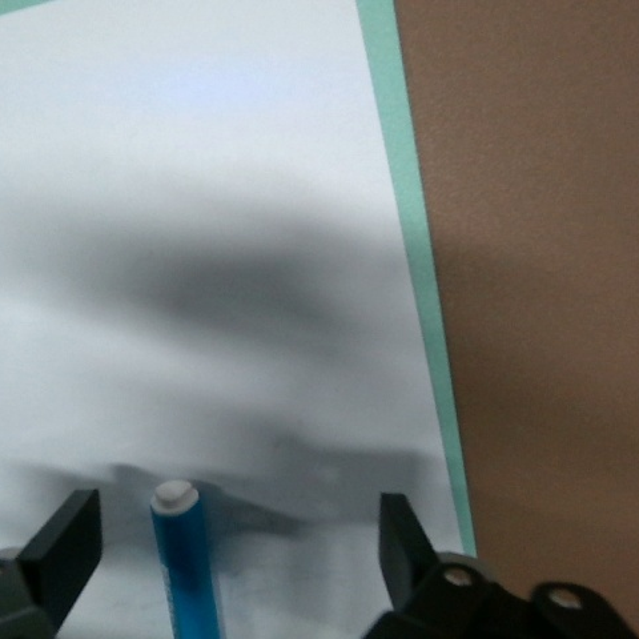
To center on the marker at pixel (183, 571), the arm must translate left.
